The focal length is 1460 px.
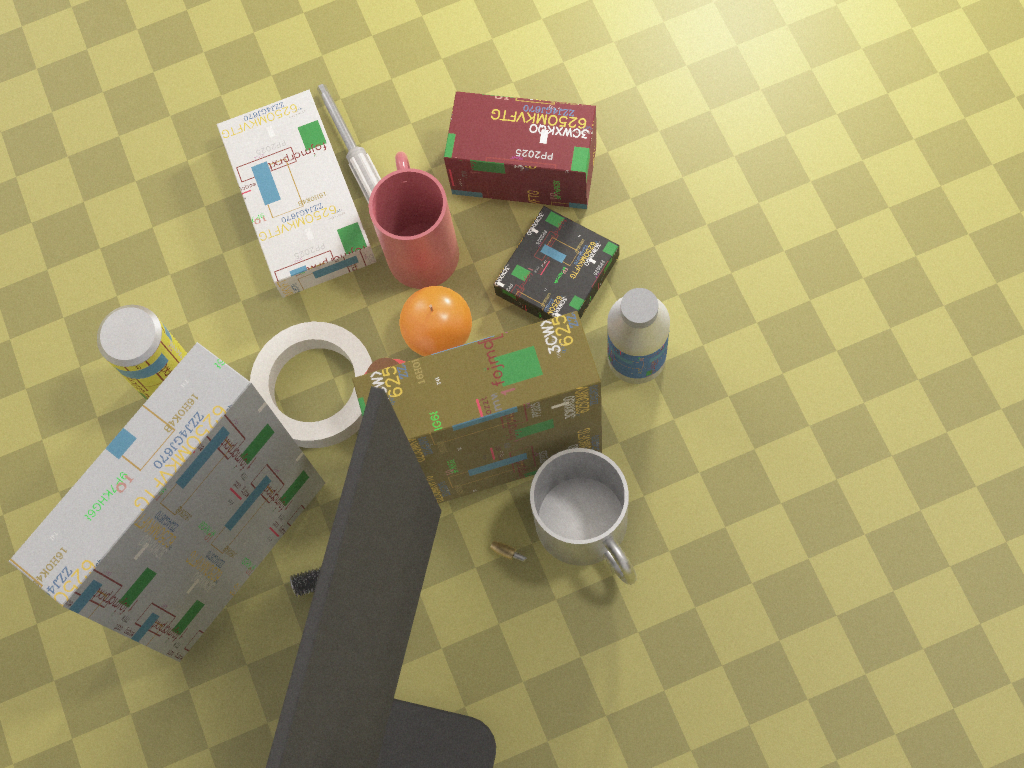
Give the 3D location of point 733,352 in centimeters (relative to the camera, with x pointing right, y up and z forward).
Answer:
(19.3, 2.7, 127.7)

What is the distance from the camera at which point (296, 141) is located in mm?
1327

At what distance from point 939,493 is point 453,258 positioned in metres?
0.463

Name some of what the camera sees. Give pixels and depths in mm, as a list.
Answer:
- box (495, 405): 1068 mm
- bottle (637, 336): 1182 mm

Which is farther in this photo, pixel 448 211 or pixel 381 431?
pixel 448 211

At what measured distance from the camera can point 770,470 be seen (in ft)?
4.075

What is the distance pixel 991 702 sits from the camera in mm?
1171

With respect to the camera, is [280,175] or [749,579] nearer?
[749,579]

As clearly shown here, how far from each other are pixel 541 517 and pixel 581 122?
34.4 cm

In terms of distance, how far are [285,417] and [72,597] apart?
0.329 metres

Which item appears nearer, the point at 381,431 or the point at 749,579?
the point at 381,431

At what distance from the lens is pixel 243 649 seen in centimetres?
122.2

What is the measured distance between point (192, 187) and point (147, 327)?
0.232 m

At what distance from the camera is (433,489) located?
1204mm

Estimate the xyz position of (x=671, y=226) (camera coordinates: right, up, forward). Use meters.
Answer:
(0.144, 0.142, 1.318)

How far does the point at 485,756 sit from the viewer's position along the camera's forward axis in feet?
3.849

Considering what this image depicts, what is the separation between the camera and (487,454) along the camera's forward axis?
115.6cm

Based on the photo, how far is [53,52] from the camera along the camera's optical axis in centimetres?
141.6
